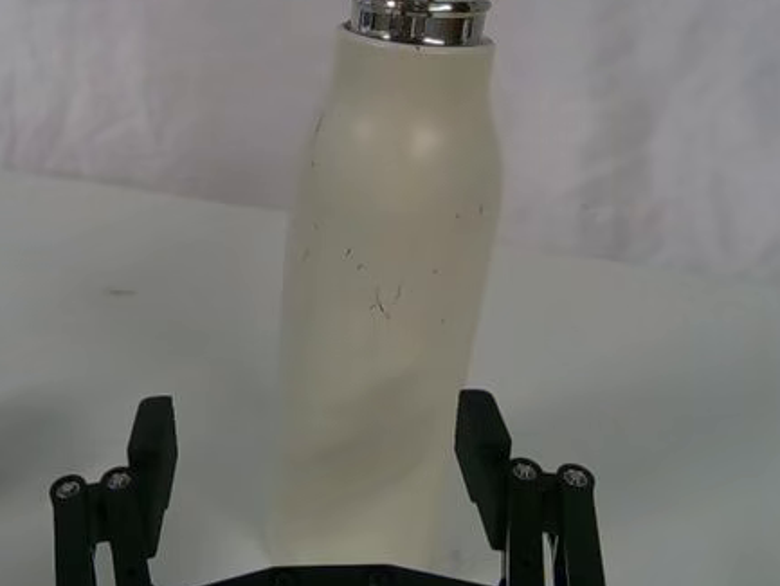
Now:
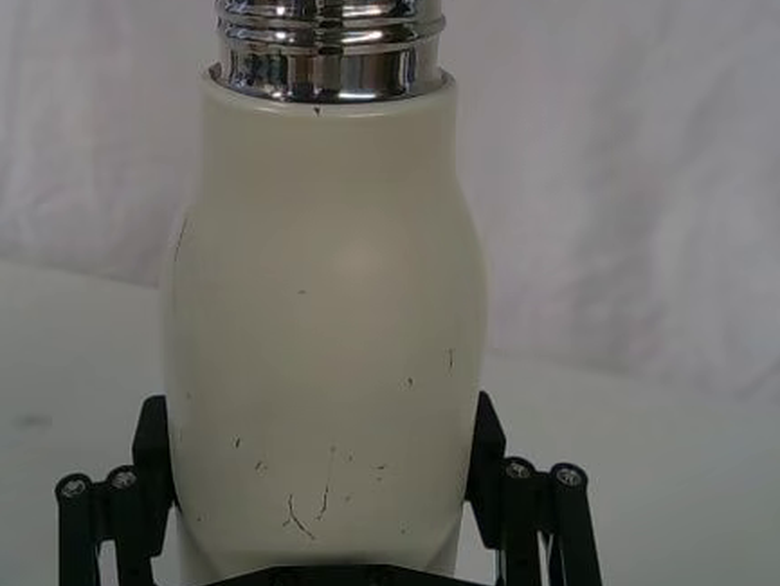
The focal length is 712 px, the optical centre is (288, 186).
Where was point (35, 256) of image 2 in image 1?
[92, 183]
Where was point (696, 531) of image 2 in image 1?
[682, 369]
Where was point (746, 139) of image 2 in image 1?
[733, 52]
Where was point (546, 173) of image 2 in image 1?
[554, 90]
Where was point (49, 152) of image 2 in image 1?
[105, 86]
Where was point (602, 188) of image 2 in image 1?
[604, 101]
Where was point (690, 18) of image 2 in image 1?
out of view
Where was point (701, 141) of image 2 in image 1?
[693, 55]
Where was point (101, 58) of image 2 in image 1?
out of view
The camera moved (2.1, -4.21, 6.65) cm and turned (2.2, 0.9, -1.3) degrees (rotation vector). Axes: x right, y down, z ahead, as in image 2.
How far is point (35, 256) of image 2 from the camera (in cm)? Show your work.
In image 1: (92, 183)
Lens distortion: small
With the camera's turn undone = (92, 183) rotated by (-2.2, -0.9, 1.3) degrees = (80, 206)
Disparity in y = 206 - 256 = -50 px
Pixels from centre = 206 - 186 = 20 px
Depth = (focal length * move down - pixels from centre * move ahead) / disparity = (712 * (-4.21) - 20 * 6.65) / (-50) = (-2997.52 - 133) / (-50) = -3130.52 / (-50) = 62.6 cm
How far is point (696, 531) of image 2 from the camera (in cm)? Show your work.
In image 1: (682, 369)
Lens distortion: small
With the camera's turn undone = (682, 369) rotated by (-2.2, -0.9, 1.3) degrees = (667, 406)
Disparity in y = 406 - 531 = -125 px
Pixels from centre = 406 - 186 = 220 px
Depth = (focal length * move down - pixels from centre * move ahead) / disparity = (712 * (-4.21) - 220 * 6.65) / (-125) = (-2997.52 - 1463) / (-125) = -4460.52 / (-125) = 35.7 cm
